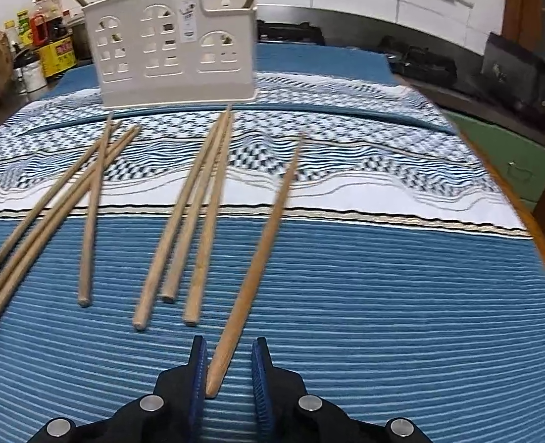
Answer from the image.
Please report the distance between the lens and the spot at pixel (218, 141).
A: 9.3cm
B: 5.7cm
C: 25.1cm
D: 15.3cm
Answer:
C
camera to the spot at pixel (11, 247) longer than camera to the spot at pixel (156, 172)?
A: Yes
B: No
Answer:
B
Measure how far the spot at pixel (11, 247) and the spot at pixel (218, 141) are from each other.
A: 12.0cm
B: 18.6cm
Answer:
B
